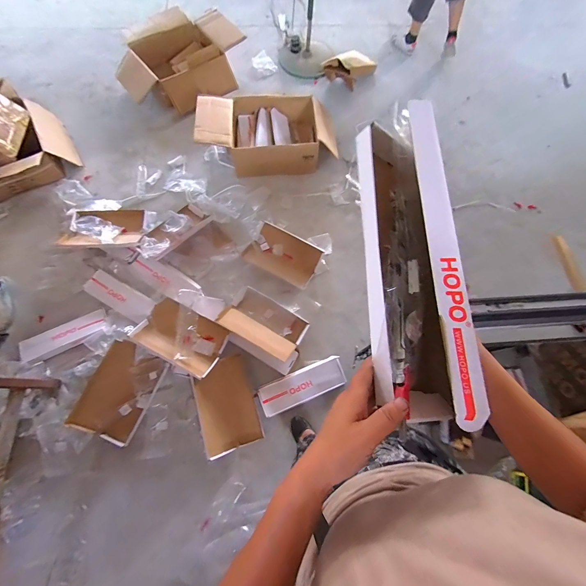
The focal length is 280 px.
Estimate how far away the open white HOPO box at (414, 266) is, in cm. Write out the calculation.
Edges: (410, 101), (470, 433)
True span ≈ 43.6 cm
Span in the image = sqrt((470 - 410)^2 + (433 - 101)^2) = 337 px
Distance from the camera = focal length * true span / span in the image = 280 * 43.6 / 337 = 36.2 cm
